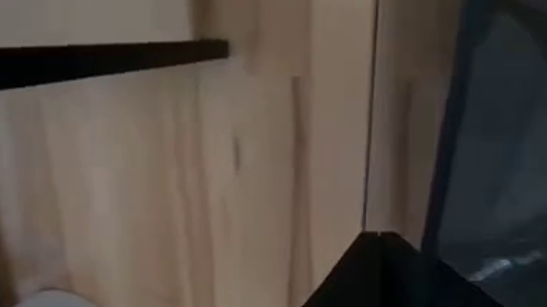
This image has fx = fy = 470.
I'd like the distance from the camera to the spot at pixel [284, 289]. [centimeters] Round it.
It's about 32 centimeters away.
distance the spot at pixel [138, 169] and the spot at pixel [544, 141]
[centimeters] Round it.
Around 26 centimeters, point to point.
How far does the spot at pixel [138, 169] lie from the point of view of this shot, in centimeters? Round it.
Maybe 32 centimeters.
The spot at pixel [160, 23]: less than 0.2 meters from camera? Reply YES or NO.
NO
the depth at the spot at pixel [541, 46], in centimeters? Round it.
Close to 24 centimeters.
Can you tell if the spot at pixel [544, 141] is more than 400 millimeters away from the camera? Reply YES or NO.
NO
